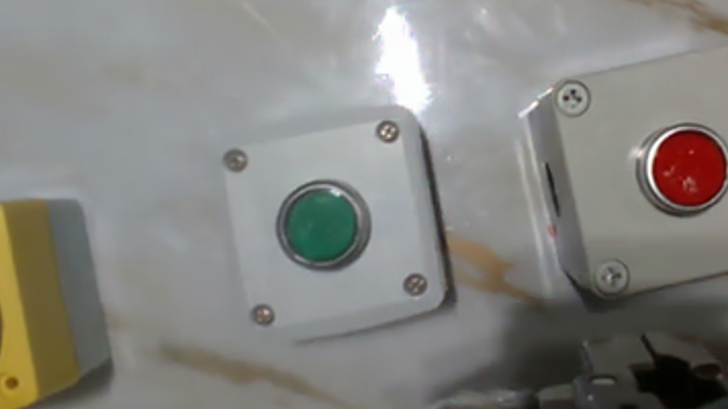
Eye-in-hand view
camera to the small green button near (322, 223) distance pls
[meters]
0.308 meters

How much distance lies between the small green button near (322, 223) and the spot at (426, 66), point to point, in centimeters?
10.8 centimeters

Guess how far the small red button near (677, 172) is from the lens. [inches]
11.1 inches

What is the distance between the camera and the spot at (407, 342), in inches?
15.3 inches

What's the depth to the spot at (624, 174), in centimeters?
29.6 centimeters

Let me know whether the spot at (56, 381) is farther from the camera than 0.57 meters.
No

